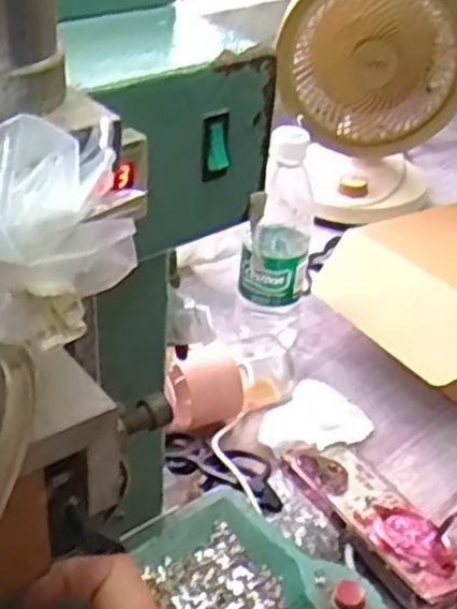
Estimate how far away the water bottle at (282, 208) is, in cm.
75.7
